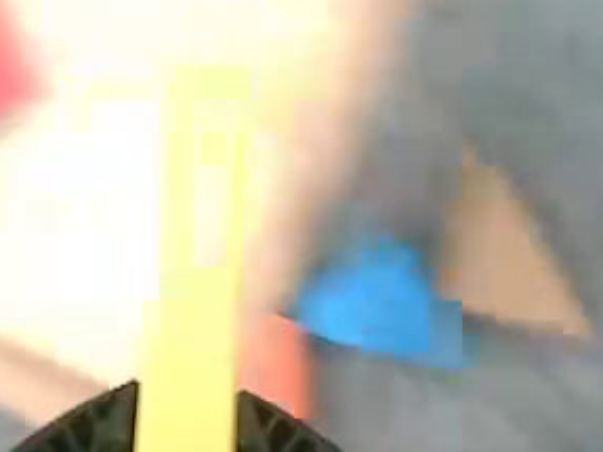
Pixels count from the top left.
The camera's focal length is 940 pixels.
camera range to the tan triangle at (501, 257): 211 mm
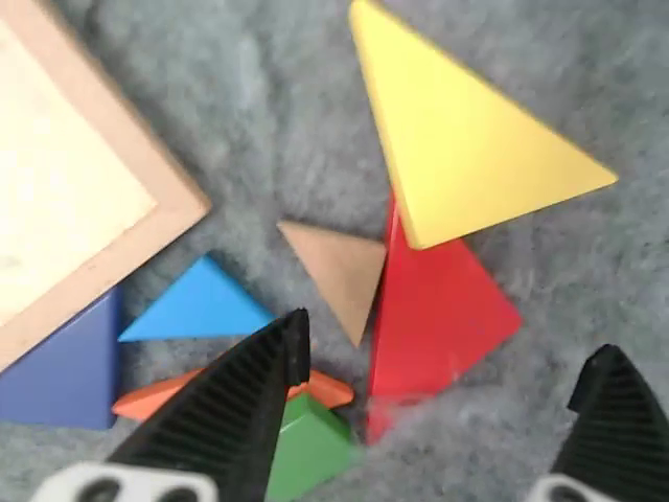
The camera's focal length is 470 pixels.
camera range to the red triangle at (434, 315): 155 mm
